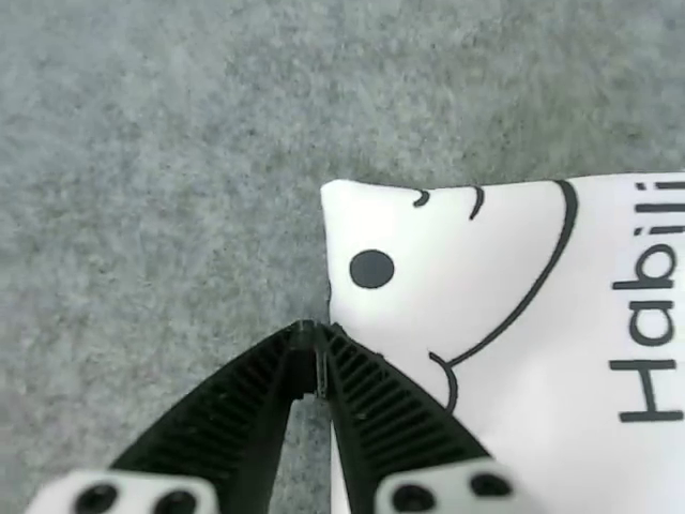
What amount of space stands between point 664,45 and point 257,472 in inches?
7.10

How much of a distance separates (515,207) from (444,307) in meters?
0.035

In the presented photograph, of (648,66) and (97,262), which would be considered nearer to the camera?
(97,262)

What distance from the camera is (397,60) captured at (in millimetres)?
153

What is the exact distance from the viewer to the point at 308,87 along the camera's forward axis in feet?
0.489

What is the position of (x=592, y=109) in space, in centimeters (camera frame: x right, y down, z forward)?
(8.4, -4.6, 15.7)

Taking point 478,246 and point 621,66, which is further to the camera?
point 621,66

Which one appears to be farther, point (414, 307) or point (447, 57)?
point (447, 57)

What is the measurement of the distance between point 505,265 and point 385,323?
3.7cm

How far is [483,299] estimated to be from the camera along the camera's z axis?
0.437ft

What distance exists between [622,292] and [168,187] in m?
0.130

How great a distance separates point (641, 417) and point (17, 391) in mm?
166

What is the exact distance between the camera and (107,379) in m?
0.136

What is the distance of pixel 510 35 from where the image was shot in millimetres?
157

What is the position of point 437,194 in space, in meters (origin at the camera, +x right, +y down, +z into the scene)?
(0.030, -0.016, 0.139)

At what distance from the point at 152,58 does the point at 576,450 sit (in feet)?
0.525

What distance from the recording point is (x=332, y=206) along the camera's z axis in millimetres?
144

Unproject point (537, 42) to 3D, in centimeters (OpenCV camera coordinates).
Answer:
(6.6, -6.8, 15.8)

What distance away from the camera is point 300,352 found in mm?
117

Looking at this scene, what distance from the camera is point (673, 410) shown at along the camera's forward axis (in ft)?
0.410

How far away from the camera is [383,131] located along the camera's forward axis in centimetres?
15.0
